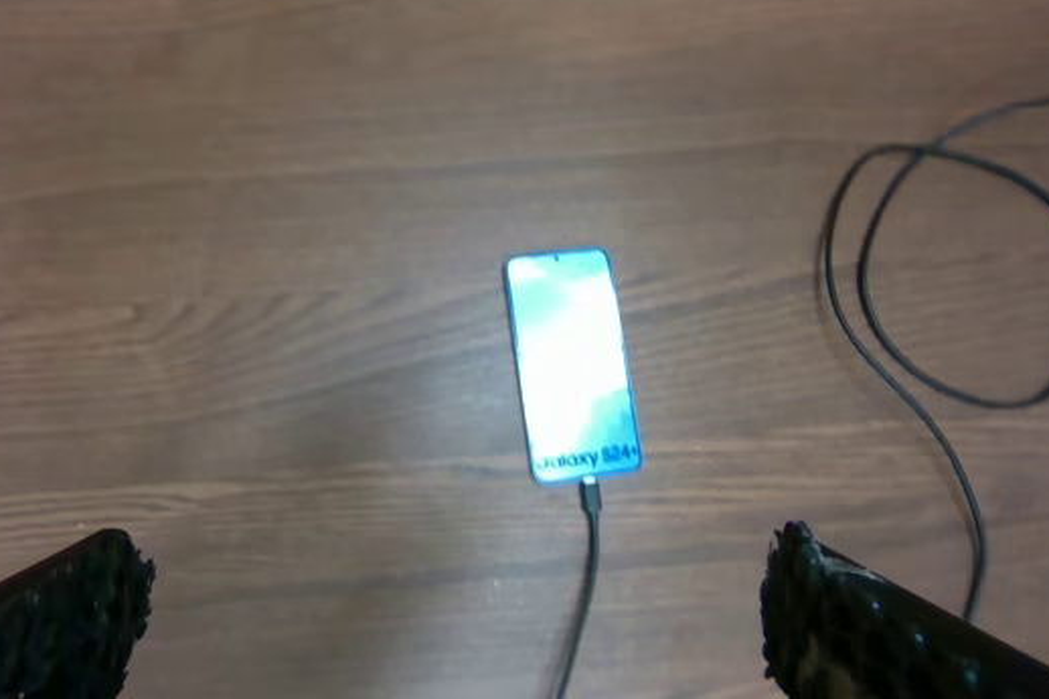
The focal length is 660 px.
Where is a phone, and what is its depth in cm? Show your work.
Pixel: (563, 302)
Opposite edges: (557, 252), (588, 475)
Size in the image = sqrt((588 - 557)**2 + (475 - 252)**2) = 225 px
True size ~ 15.6 cm
Distance = focal length * true size / size in the image = 660 * 15.6 / 225 = 45.8 cm
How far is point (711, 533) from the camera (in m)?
0.45
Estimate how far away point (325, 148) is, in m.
0.48
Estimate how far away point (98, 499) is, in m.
0.43
